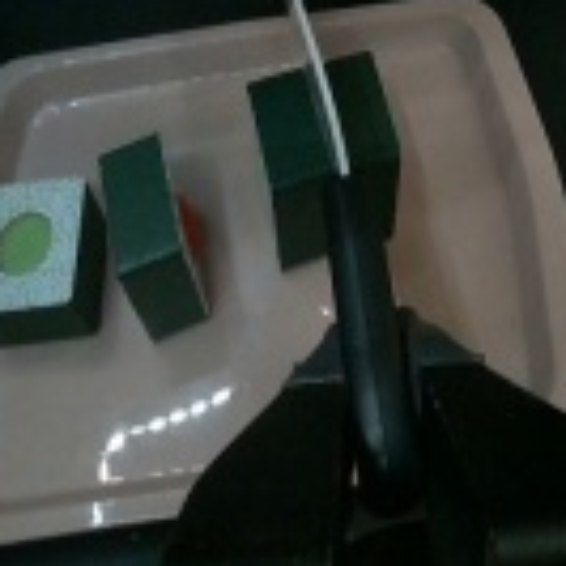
The camera sees the pink tray @ column 78, row 431 at a depth of 21.9 centimetres.
The real-world distance between the pink tray @ column 78, row 431 and point column 14, row 521 is approximately 2.7 centimetres.
In this image, the depth of point column 78, row 431 is roughly 21.9 centimetres.
The distance between the lens and point column 112, row 546 is 20.4 centimetres.
Point column 14, row 521 is at a depth of 19.9 centimetres.
The scene depth at point column 559, row 70 is 25.5 centimetres.
The Euclidean distance from point column 112, row 546 to point column 253, row 270 measures 7.8 centimetres.
